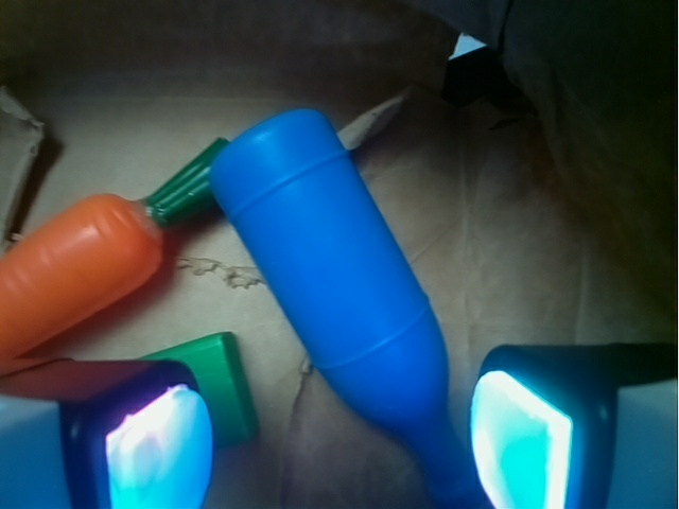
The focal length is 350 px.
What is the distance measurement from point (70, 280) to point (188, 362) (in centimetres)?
3.8

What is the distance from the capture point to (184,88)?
0.420 feet

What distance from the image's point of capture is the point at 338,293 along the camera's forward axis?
0.253 feet

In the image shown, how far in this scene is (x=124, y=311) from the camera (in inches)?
4.33

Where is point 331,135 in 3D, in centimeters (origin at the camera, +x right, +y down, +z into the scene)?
(0.2, -2.9, 8.1)

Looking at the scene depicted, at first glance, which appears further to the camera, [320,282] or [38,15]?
[38,15]

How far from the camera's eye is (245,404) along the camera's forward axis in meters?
0.096

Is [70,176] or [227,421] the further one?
[70,176]

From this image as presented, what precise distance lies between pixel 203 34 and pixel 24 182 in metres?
0.084

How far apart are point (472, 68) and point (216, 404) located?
0.132 metres

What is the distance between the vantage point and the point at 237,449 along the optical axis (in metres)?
0.101

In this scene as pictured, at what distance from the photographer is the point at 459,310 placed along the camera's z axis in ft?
0.369

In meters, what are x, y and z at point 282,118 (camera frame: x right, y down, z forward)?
(-0.009, -0.031, 0.075)

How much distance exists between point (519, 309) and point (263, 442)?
0.288 feet

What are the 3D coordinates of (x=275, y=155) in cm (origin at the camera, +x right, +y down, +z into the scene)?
(-1.0, -2.2, 7.3)

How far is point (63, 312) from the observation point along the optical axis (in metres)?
0.092

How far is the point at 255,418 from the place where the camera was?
0.100 metres

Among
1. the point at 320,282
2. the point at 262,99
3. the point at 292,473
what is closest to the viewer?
the point at 320,282

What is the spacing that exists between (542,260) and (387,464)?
77mm

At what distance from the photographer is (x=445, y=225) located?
0.116m

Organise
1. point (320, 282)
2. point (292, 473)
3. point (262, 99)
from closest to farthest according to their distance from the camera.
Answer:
point (320, 282)
point (292, 473)
point (262, 99)

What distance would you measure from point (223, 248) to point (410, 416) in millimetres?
75
